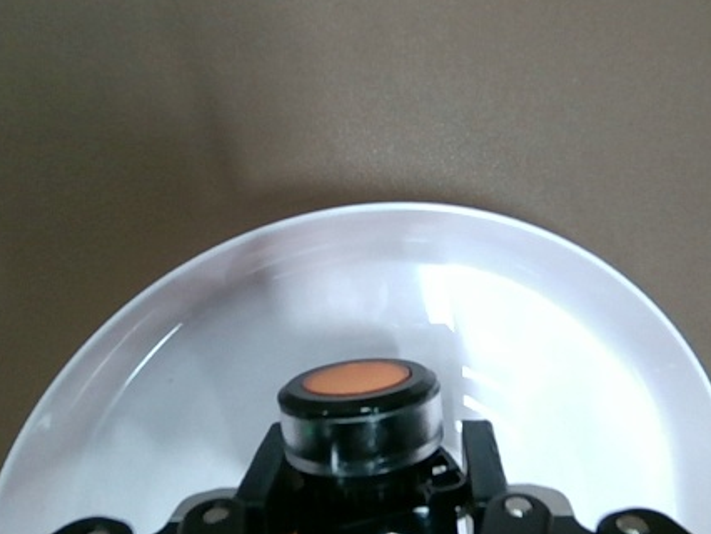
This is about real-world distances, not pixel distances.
### how far apart the spot at <424, 196> and the spot at <598, 77>
~5.7 centimetres

### Estimate how far from the lens the spot at <424, 196> is.
~16.4 centimetres

### depth from camera for the spot at <232, 17>
~15.3 centimetres

### Given 8.8 centimetres, is the spot at <39, 291> nearer the camera than that?
no

### Estimate depth: the spot at <19, 526>.
~15.2 centimetres

### So how far away from us is the spot at <598, 77> in this picture?
~16.4 centimetres

### What's the depth of the spot at <428, 277> in this frame?
~15.9 centimetres

